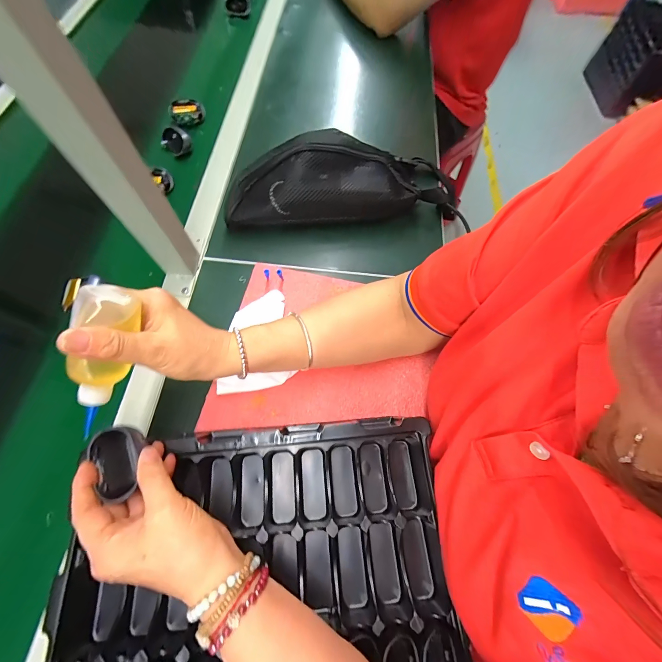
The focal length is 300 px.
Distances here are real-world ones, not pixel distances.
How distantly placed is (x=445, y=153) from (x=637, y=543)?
1210 millimetres

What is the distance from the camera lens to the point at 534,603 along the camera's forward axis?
0.167 metres

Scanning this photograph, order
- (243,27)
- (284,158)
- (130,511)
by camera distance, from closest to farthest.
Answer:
1. (130,511)
2. (284,158)
3. (243,27)

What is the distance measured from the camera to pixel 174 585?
0.207 meters

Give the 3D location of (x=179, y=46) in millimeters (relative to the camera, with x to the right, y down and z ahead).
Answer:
(-473, -888, 937)

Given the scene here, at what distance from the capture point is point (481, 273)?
0.772 feet

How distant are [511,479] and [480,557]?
58 millimetres

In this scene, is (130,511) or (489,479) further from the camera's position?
(130,511)

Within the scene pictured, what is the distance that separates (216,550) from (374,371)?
226mm

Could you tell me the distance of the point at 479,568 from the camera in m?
0.204

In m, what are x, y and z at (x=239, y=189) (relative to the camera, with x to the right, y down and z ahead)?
(-0.121, -0.187, 0.397)

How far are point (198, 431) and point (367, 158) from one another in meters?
0.401

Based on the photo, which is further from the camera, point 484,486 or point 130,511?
point 130,511

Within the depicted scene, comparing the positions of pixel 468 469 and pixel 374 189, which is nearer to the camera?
pixel 468 469

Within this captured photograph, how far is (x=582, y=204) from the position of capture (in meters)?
0.176

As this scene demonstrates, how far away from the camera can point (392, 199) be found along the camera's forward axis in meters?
0.418

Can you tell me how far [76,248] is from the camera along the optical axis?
26.92 inches

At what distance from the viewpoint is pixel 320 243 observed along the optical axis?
1.476 ft

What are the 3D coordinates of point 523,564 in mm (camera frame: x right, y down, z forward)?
(115, 140, 180)

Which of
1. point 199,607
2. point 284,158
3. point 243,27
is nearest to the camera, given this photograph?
point 199,607

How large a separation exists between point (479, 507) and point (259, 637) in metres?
0.175

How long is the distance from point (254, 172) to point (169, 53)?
99.9 cm

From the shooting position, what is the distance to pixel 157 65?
1.036 metres
